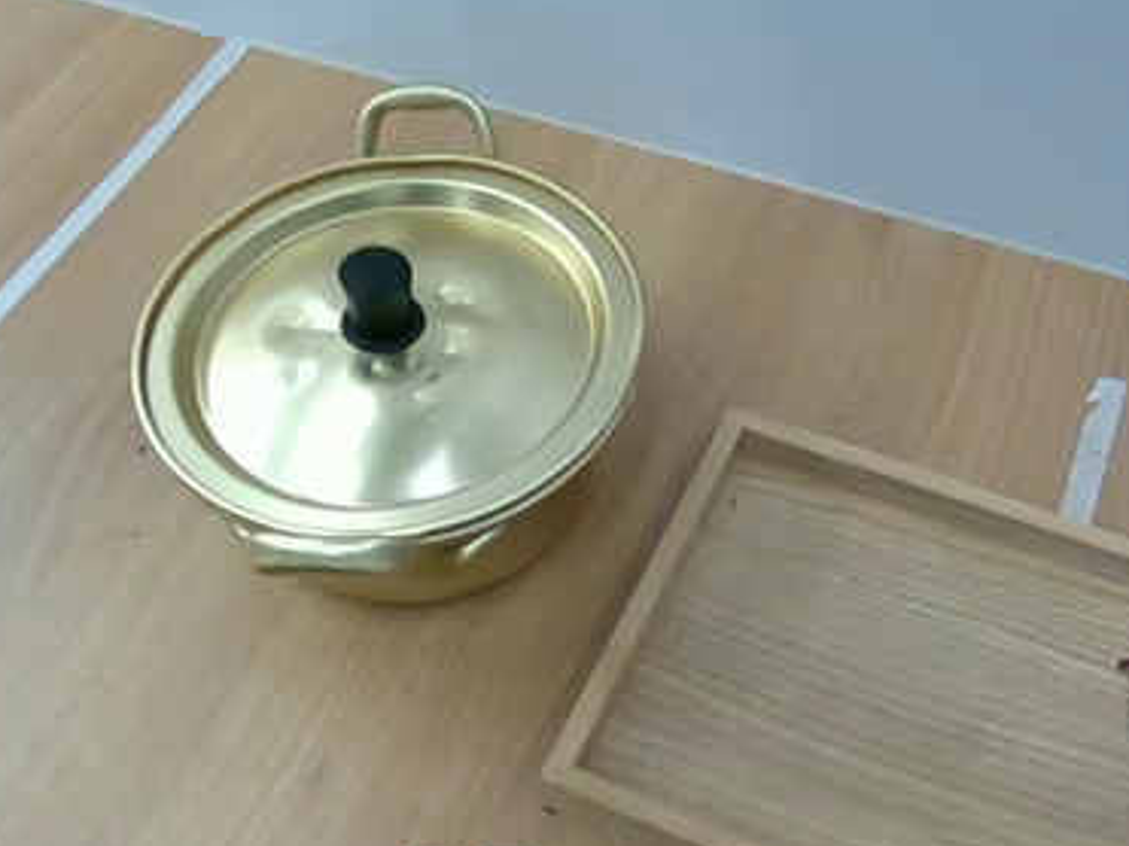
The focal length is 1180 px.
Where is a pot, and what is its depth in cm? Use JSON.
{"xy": [384, 366], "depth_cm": 38.1}
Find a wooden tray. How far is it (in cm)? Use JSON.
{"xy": [856, 695], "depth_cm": 39.0}
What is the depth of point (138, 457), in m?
0.463
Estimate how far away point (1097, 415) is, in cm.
45.8
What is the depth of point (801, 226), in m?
0.517
